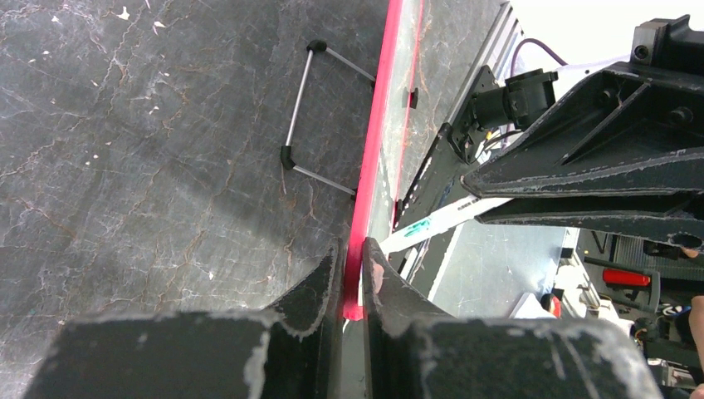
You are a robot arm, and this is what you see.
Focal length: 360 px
Determine if the end effector, advanced 20 centimeters along its pointing direction, would still be short of the thin metal leg located at <330, 51>.
yes
If the jaws kept going straight ahead, would they pass within 4.2 centimeters of the thin metal leg located at <330, 51>?
no
